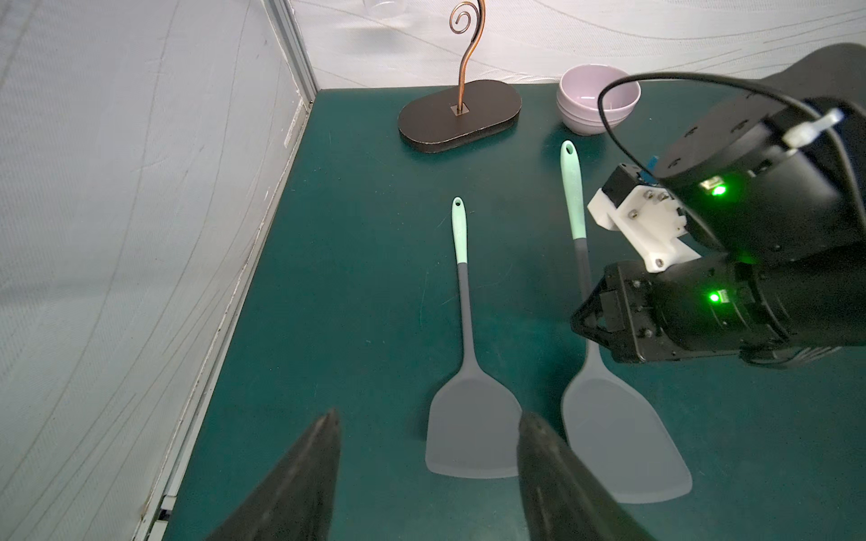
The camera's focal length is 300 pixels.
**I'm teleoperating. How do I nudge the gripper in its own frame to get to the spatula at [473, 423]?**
Right by 0.044 meters / down by 0.174 meters / forward by 0.133 meters

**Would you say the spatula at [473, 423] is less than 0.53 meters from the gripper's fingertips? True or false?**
True

